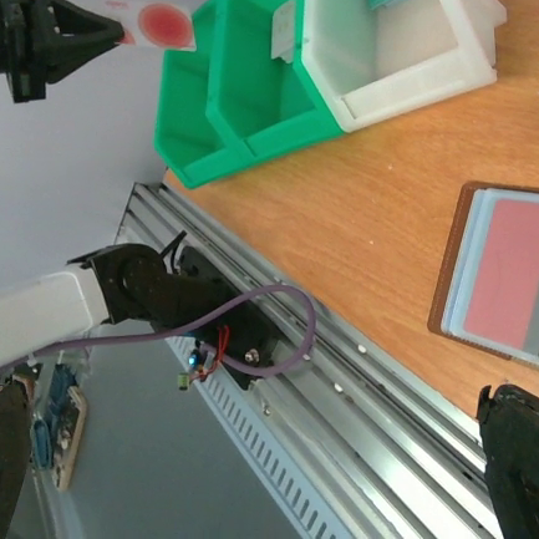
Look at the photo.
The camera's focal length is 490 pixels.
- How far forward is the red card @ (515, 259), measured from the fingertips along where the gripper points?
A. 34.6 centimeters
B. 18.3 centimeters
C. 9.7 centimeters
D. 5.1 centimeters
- B.
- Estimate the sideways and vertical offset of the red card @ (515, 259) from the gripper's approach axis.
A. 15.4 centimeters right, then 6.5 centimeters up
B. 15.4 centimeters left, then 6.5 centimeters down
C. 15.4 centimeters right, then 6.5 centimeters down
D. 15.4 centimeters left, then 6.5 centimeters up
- C.
